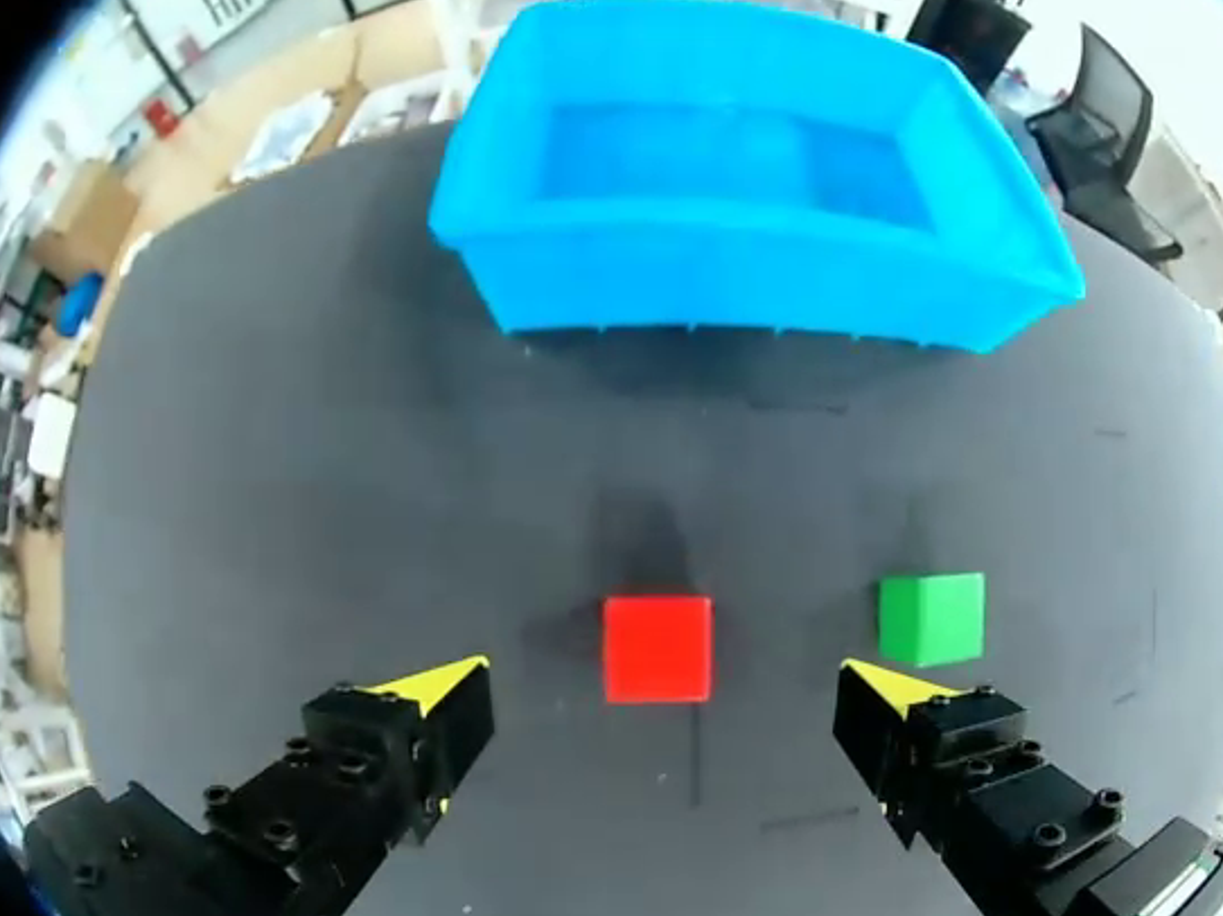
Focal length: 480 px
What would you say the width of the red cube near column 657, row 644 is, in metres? approximately 0.031 m
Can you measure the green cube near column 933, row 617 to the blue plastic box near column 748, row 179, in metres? approximately 0.206 m
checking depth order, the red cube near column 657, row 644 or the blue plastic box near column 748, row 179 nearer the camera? the red cube
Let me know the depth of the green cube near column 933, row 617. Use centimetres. approximately 13.6 cm
